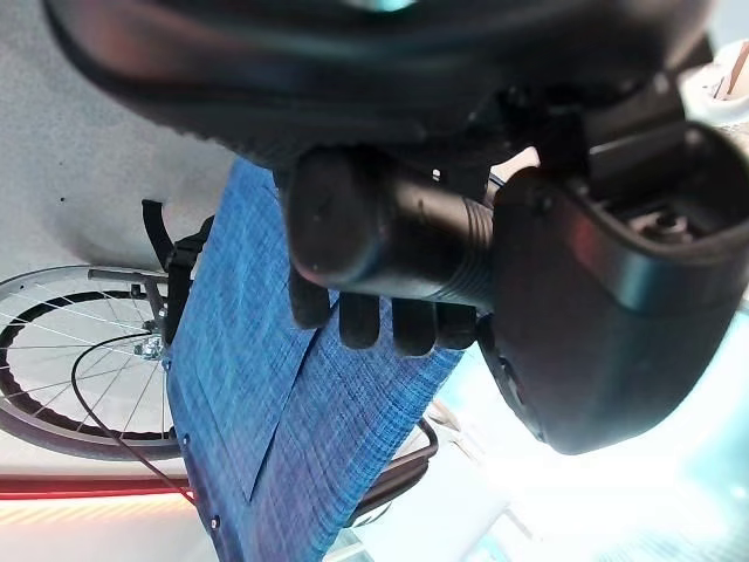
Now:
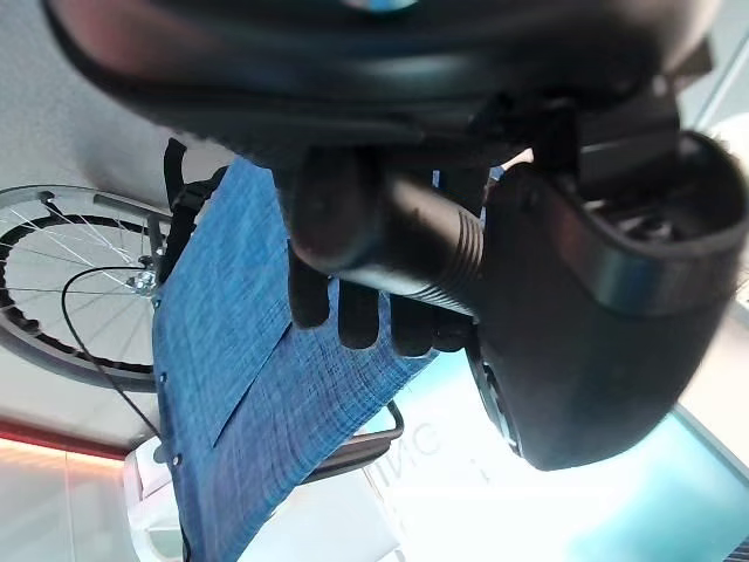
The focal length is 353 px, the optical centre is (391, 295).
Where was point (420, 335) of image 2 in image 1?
moved
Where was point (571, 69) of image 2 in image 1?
on the gripper
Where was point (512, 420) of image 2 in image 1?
on the gripper
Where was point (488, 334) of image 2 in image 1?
on the gripper
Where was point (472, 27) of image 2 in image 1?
on the gripper
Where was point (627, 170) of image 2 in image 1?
on the gripper
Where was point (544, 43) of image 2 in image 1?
on the gripper
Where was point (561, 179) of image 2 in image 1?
on the gripper
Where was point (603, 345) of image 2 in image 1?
on the gripper
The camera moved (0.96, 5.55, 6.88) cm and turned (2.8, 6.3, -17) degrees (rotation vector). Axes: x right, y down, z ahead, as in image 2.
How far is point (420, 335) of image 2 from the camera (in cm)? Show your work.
Same point in image 1: it moved, so can't triangulate
Depth ≈ 14.0 cm
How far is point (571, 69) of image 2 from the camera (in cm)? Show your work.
Same point in image 1: it moves with the camera, so can't triangulate
Depth ≈ 4.3 cm
